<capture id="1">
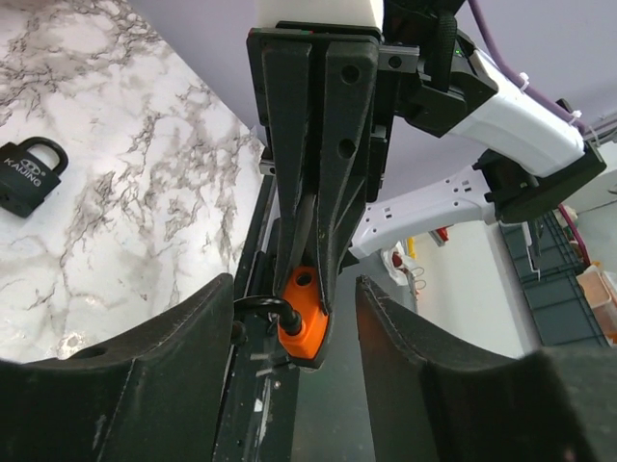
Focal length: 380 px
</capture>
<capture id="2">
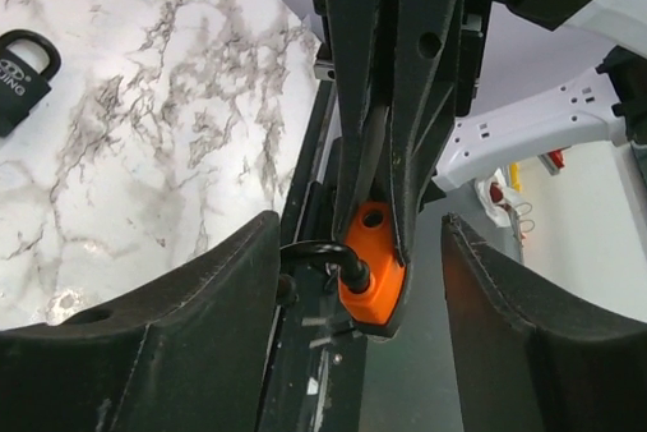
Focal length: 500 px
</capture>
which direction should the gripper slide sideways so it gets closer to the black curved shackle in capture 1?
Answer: left
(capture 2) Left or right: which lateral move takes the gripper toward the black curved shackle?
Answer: left
